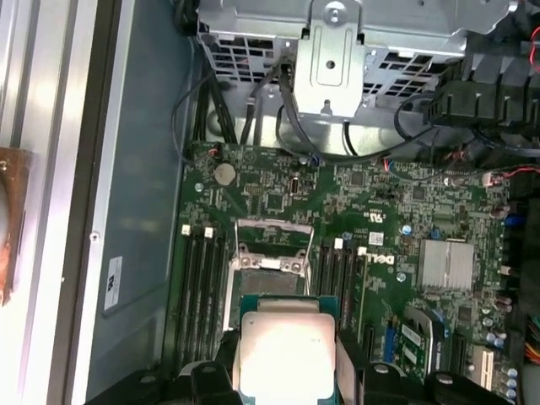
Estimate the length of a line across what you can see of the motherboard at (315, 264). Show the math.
True span ~ 29.9 cm
Endpoints: (175, 250), (499, 284)
Apparent span = sqrt((499 - 175)**2 + (284 - 250)**2) = 326 px
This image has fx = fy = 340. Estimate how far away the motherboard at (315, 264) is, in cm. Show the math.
Depth = focal length * true span / apparent span = 340 * 29.9 / 326 = 31.2 cm
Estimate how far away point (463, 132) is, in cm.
29.8
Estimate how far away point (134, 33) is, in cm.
17.5
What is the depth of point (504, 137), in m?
0.30
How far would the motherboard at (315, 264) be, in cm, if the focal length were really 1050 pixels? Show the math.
Depth = focal length * true span / apparent span = 1050 * 29.9 / 326 = 96.3 cm
